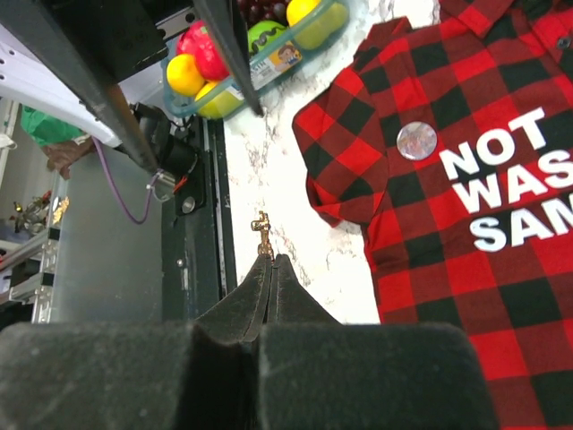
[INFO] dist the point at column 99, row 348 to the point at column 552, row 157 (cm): 41.3
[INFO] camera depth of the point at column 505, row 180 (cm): 35.2
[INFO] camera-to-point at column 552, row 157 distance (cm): 33.5
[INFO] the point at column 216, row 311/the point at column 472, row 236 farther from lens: point at column 472, row 236
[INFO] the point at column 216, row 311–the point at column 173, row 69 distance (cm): 58.8
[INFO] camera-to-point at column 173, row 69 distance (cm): 58.1
